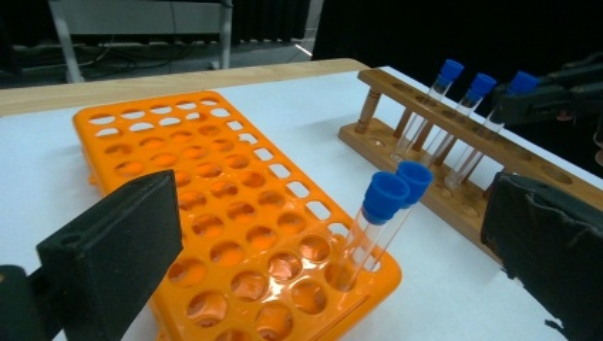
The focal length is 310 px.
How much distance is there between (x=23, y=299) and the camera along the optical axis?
46mm

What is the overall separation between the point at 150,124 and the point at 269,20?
239.5 cm

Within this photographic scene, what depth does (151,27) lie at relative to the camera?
1524 millimetres

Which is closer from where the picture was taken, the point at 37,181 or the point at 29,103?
the point at 37,181

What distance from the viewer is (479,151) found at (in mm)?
257

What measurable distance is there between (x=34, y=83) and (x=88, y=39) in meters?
0.460

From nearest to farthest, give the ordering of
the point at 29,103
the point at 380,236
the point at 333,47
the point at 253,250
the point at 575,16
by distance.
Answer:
the point at 380,236 → the point at 253,250 → the point at 29,103 → the point at 575,16 → the point at 333,47

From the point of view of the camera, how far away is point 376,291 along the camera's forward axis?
168 millimetres

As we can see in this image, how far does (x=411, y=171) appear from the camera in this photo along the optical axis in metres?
0.144

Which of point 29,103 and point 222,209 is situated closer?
point 222,209

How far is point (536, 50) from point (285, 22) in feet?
6.466

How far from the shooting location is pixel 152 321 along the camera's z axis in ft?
0.589

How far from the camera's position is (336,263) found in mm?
176

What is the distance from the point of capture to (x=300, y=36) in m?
2.632

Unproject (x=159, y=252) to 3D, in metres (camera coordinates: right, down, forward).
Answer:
(-0.035, 0.020, 0.077)

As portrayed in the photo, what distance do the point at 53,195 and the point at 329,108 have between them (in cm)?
32.1

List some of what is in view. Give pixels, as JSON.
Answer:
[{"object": "orange rack", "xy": [177, 162]}]

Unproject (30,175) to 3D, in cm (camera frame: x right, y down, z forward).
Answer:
(-21.5, 0.3, 24.3)
